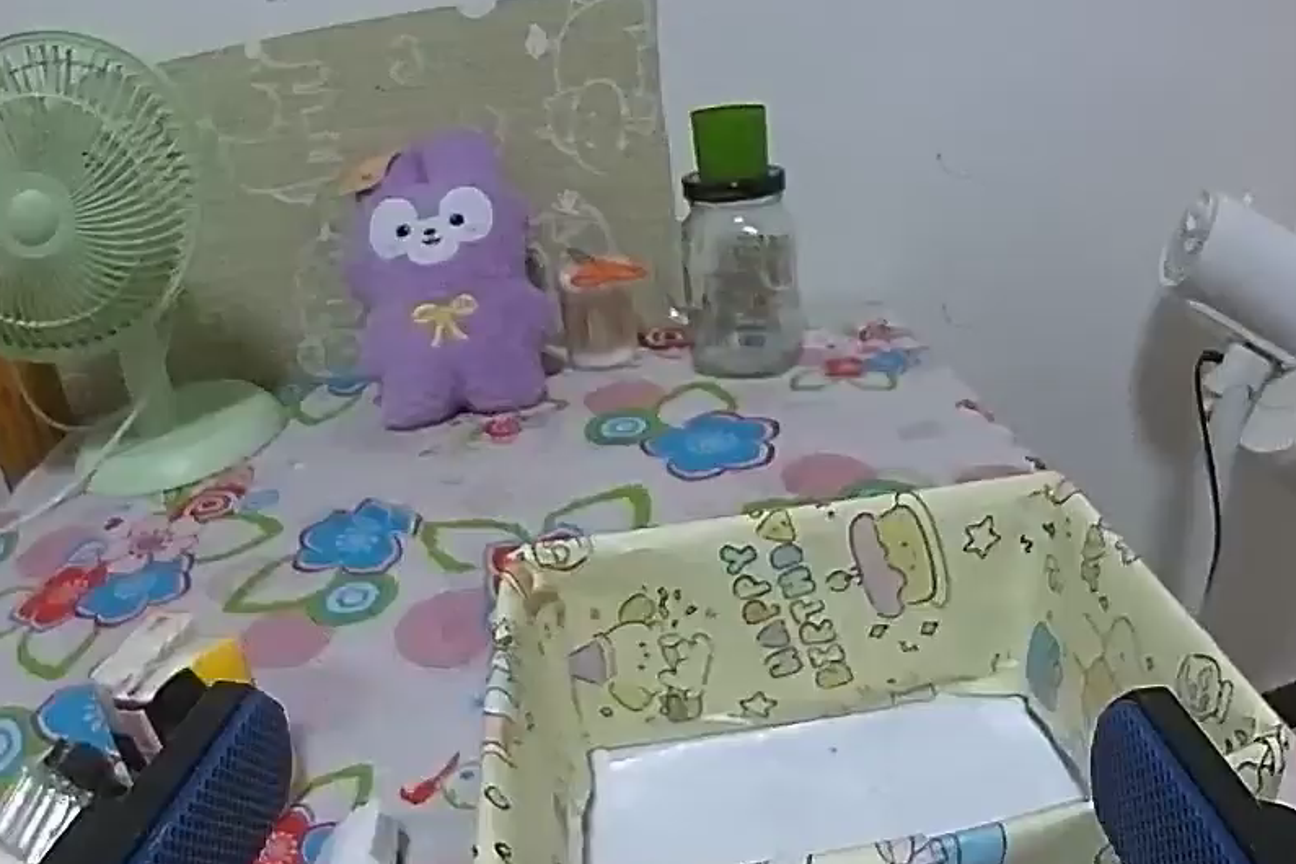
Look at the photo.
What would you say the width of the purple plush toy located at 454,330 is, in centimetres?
About 12.5 cm, judging by the image.

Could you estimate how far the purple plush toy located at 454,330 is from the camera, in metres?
It's roughly 0.673 m from the lens.

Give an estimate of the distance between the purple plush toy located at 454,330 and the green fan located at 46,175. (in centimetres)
I get 29.6 cm.

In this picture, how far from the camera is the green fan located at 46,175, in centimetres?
I'd estimate 50.5 cm.

